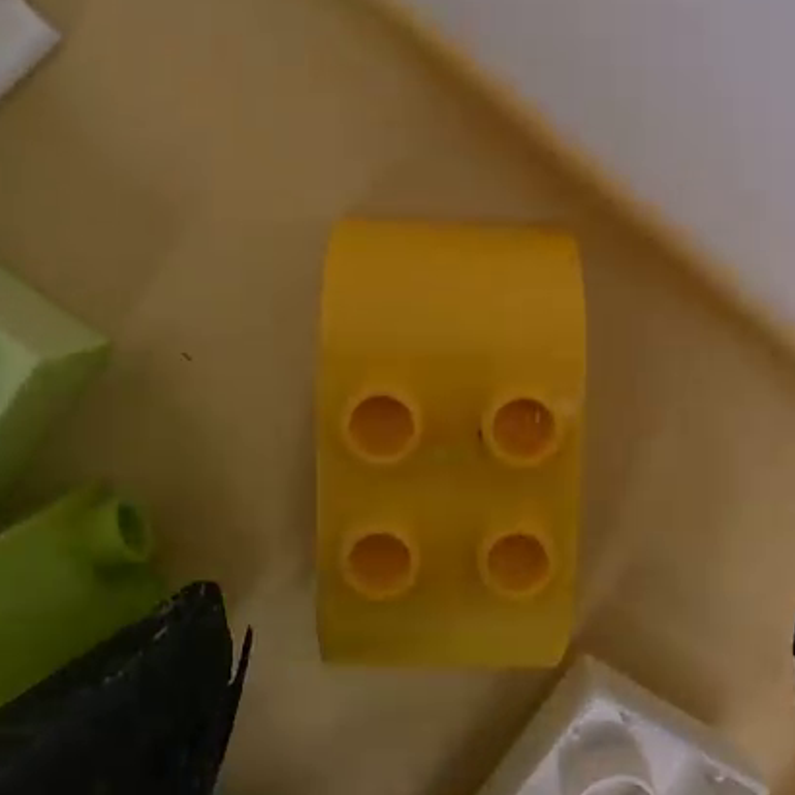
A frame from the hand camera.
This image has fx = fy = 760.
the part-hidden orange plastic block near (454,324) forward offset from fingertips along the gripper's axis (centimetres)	1
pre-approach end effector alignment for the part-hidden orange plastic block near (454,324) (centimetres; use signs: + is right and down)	[-1, -4]
